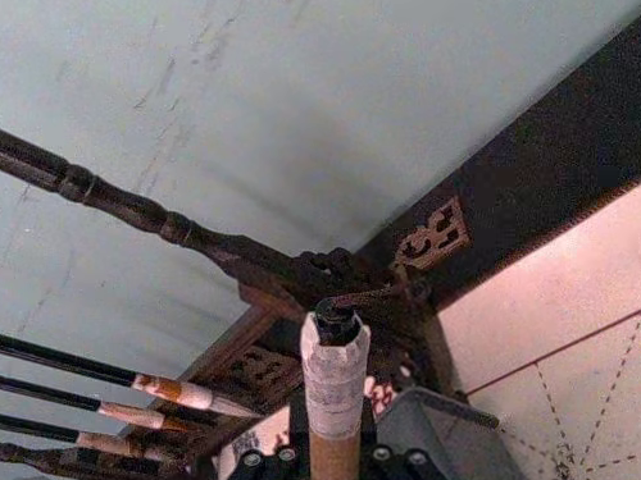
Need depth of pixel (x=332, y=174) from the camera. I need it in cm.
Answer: Approximately 34.0cm
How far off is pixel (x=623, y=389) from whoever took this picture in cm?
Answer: Approximately 20.0cm
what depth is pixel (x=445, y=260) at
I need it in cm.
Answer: Approximately 30.9cm
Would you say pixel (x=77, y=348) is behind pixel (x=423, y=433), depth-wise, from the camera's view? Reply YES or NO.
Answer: YES
